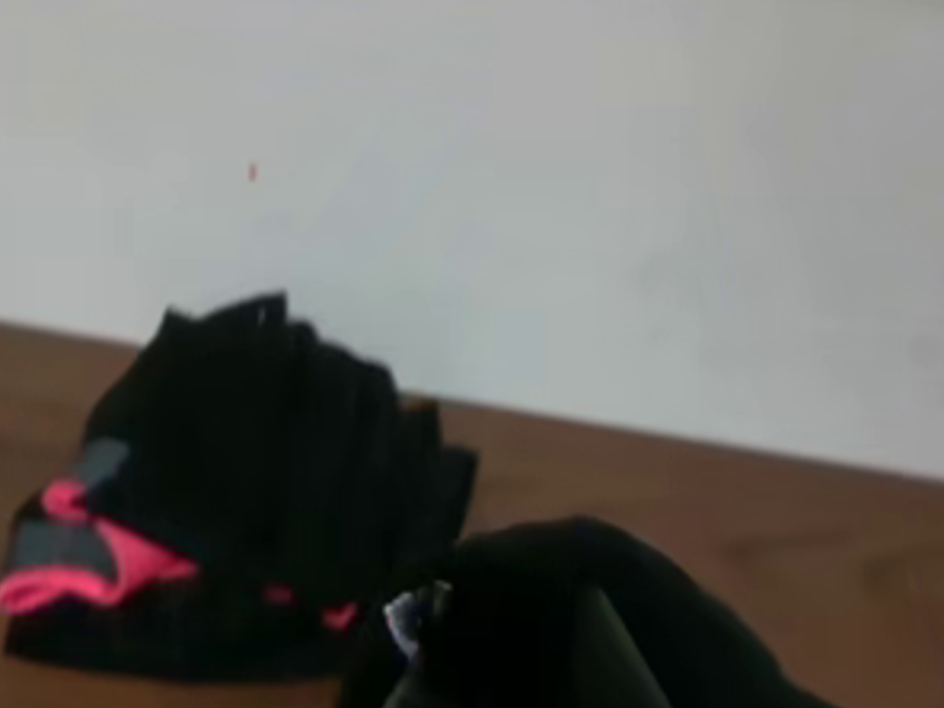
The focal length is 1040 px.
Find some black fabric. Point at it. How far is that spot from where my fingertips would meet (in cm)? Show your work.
Where the fingertips would meet: pixel (491, 639), depth ≈ 9.5 cm
Black fabric: pixel (298, 483), depth ≈ 56.3 cm
Ahead = object depth − fingertip depth = 56.3 − 9.5 = 46.8 cm
Right of the fingertips ≈ -11.0 cm
Down from the fingertips ≈ 8.1 cm
Total distance = √(ahead² + right² + down²) = √(46.8² + (-11.0)² + 8.1²) = 48.8 cm
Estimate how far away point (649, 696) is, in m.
0.070
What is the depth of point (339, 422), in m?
0.600
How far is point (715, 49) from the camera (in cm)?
61.7
